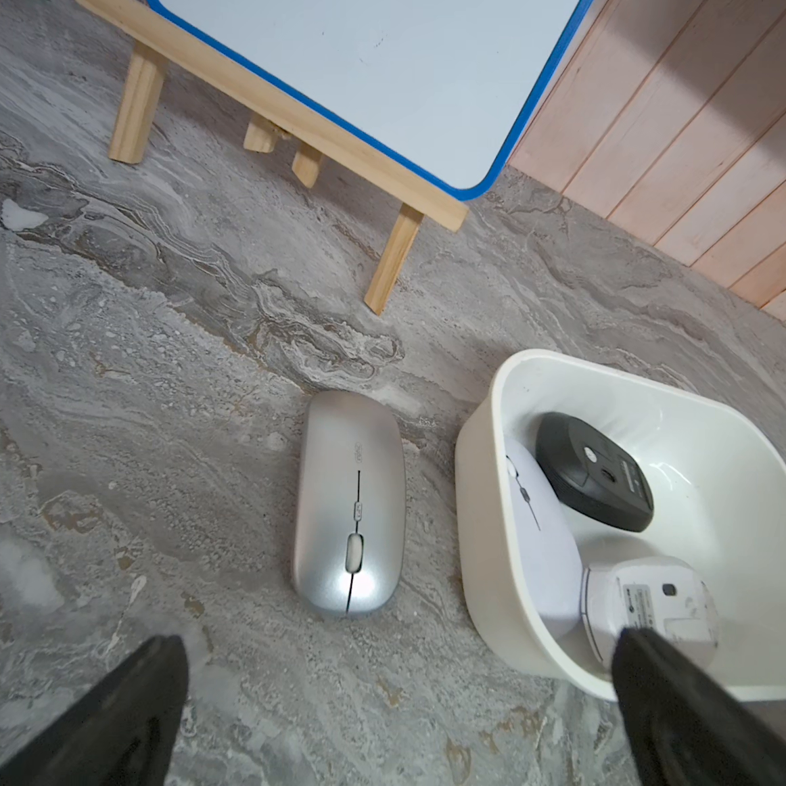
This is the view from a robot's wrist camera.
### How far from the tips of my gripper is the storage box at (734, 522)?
334mm

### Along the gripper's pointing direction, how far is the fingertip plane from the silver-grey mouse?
106mm

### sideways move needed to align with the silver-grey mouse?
23mm to the left

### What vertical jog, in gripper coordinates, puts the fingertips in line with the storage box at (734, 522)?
138mm down

